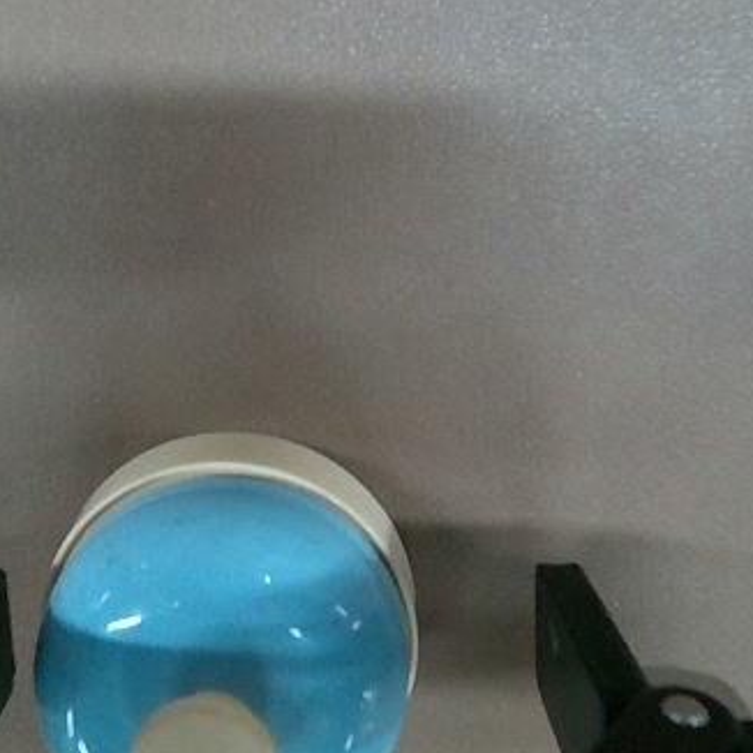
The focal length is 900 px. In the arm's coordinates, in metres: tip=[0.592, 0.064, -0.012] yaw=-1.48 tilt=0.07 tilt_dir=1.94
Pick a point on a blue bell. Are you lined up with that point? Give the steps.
Blue bell: pixel (229, 636)
Where the gripper would land: (272, 583)
Offset right in the picture ≈ -0.001 m
Offset up in the picture ≈ 0.013 m (measured parallel to the ground, though from here the point appears below the landing spot)
Picture right, in the arm's axes = (cos(yaw), sin(yaw)) = (cos(-1.48), sin(-1.48)) = (0.091, -0.996)
Picture up, in the arm's axes = (-sin(yaw), cos(yaw)) = (0.996, 0.091)
Move = offset right · picture right + offset up · picture up = -0.001 · (0.091, -0.996) + 0.013 · (0.996, 0.091) = (0.013, 0.002) m
Target = tip + move = (0.592, 0.064) + (0.013, 0.002) = (0.605, 0.066) m
Distance to move = √(0.013² + 0.002²) = 0.013 m
Lined up (within 0.02 m)? 0.013 < 0.02, so yes
